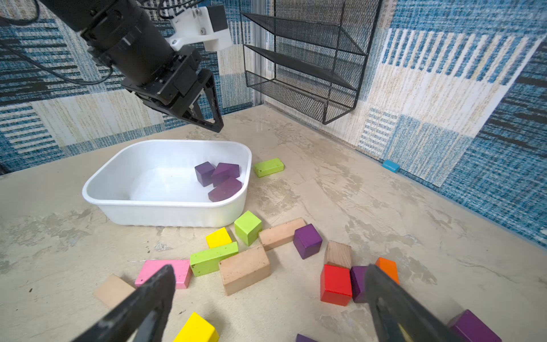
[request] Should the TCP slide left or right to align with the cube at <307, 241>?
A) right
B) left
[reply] A) right
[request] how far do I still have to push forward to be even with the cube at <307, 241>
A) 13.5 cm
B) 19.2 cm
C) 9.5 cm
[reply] A) 13.5 cm
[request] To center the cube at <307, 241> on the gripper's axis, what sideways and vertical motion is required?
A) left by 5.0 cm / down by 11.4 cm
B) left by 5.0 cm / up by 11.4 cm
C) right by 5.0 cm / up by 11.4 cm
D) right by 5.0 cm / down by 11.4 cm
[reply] D) right by 5.0 cm / down by 11.4 cm
